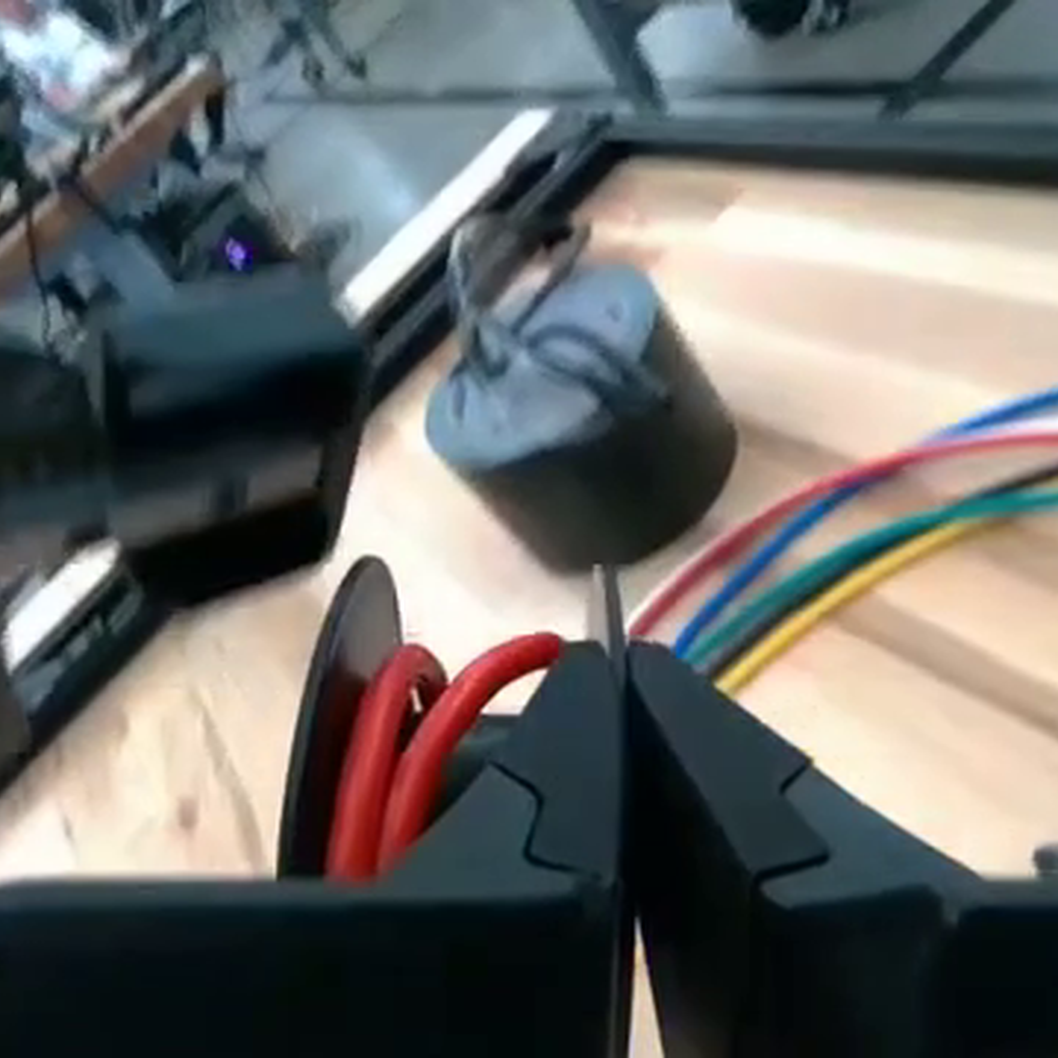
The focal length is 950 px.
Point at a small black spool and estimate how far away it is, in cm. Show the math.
Location: (577, 421)
Edges: (454, 271), (692, 523)
Apparent span = √((692 - 454)² + (523 - 271)²) = 347 px
Actual span ≈ 13.1 cm
Depth = focal length × actual span / apparent span = 950 × 13.1 / 347 = 35.9 cm
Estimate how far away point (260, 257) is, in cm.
260.3
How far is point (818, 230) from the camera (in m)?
0.447
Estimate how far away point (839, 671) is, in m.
0.298
